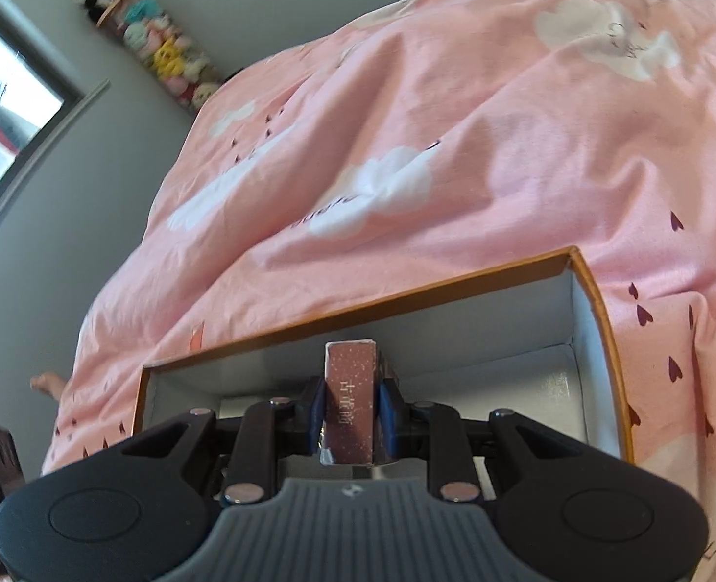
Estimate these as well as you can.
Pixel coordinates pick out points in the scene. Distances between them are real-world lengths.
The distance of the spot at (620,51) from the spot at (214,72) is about 191.1 centimeters.
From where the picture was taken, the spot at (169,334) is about 37.7 centimeters away.
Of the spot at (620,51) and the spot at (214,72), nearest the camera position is the spot at (620,51).
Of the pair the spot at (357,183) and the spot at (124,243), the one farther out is the spot at (124,243).
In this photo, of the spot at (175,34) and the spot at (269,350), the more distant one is the spot at (175,34).
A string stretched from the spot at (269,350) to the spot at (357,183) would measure 19.7 centimeters.
